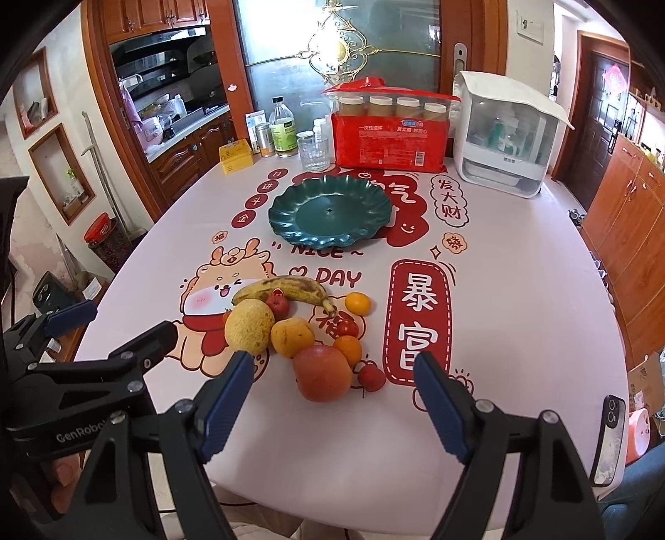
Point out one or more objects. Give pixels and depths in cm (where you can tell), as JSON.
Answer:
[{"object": "yellow pear", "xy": [249, 326], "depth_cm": 28.5}, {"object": "red apple", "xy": [323, 373], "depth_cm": 25.0}, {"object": "empty dark green scalloped plate", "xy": [330, 214], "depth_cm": 48.6}, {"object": "spotted banana", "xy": [278, 290], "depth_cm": 35.6}, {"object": "phone", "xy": [609, 440]}, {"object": "yellow-orange fruit", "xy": [292, 337], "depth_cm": 28.7}]

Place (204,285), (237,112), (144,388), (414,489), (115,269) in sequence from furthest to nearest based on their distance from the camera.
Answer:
(115,269), (237,112), (204,285), (414,489), (144,388)

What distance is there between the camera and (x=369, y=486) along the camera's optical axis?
21.7cm

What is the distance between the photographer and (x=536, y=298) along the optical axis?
33.8cm

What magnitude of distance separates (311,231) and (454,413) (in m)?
0.422

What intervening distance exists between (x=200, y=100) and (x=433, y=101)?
1.939 m

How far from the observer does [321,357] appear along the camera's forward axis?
0.259 metres

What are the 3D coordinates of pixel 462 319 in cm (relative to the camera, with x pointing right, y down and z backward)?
(18.8, 4.9, -33.4)

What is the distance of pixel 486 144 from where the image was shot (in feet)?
1.486

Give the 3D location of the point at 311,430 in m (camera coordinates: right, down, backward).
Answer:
(-0.026, 0.170, -0.264)

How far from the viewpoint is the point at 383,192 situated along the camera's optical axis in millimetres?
495

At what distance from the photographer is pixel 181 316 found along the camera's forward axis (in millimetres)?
376

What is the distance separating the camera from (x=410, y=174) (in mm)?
586

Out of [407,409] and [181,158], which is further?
[181,158]

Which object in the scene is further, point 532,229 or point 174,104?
point 174,104

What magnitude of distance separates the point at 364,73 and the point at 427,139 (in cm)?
29.8

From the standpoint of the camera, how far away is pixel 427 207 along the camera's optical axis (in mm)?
497

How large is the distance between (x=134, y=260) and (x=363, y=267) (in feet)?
1.815
